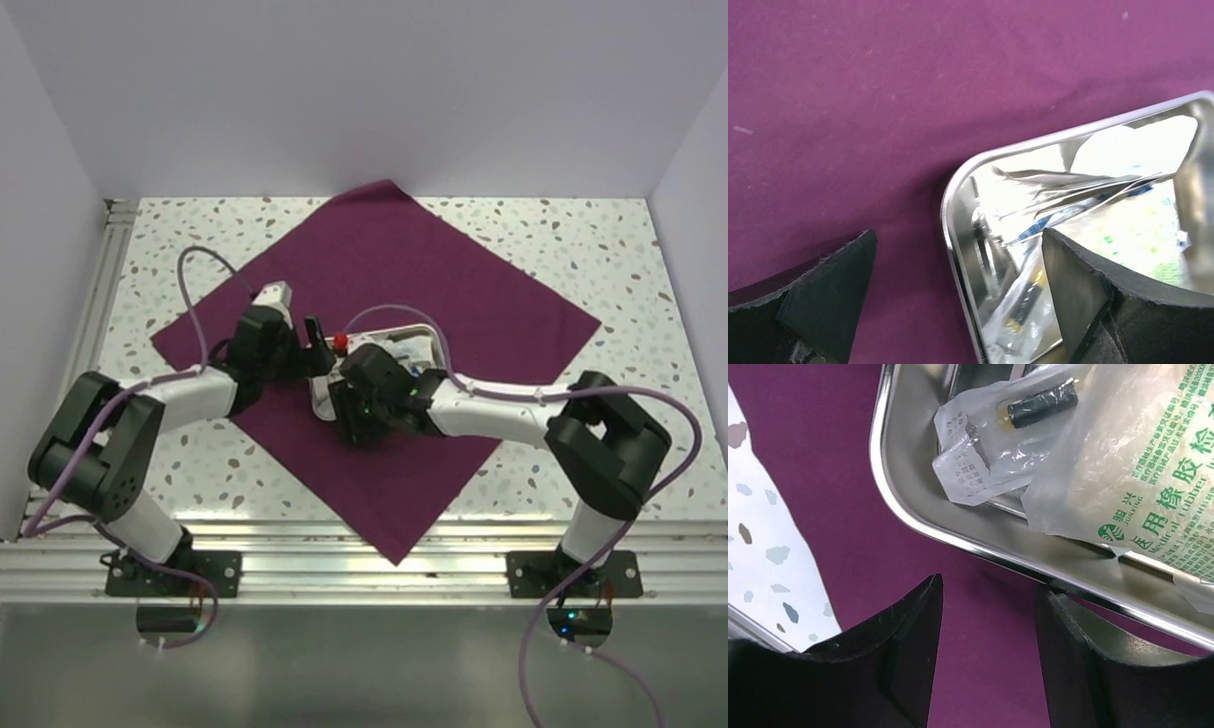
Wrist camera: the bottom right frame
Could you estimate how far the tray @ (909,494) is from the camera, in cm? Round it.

In camera coordinates, the tray @ (909,494) has a depth of 14 cm.

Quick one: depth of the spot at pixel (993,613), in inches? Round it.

The estimated depth of the spot at pixel (993,613) from the camera is 7 in.

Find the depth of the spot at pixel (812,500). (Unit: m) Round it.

The estimated depth of the spot at pixel (812,500) from the camera is 0.20 m.

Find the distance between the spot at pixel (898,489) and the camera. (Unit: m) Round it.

The spot at pixel (898,489) is at a depth of 0.14 m.

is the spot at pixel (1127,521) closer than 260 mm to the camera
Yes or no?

Yes

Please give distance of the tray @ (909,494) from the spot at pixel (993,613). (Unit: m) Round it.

The distance of the tray @ (909,494) from the spot at pixel (993,613) is about 0.08 m.

